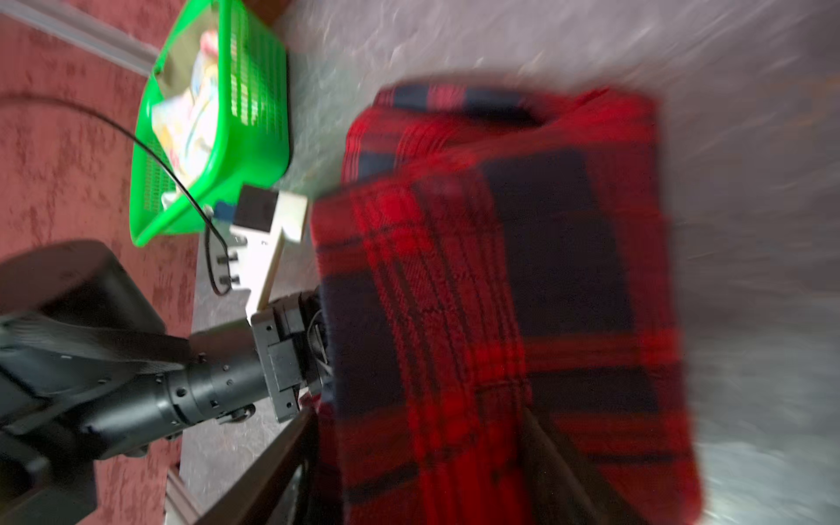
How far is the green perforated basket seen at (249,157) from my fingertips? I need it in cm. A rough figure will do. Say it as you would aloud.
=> Thirty-five centimetres.
